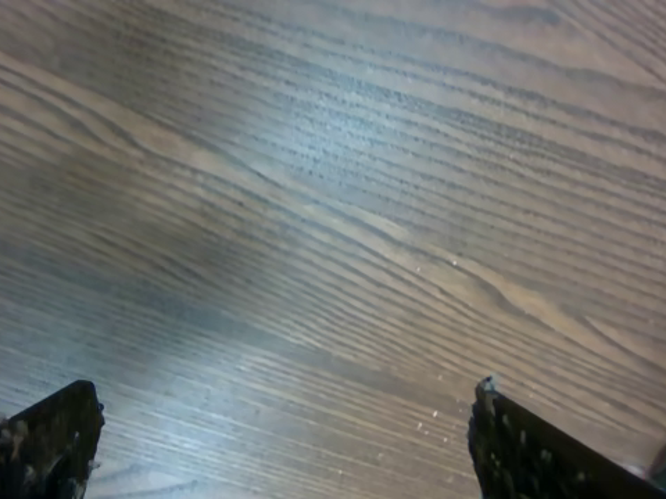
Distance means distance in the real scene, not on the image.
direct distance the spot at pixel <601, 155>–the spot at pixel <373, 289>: 13.5cm
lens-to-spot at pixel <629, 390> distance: 28.7cm
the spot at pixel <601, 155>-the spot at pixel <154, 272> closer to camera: the spot at pixel <154, 272>
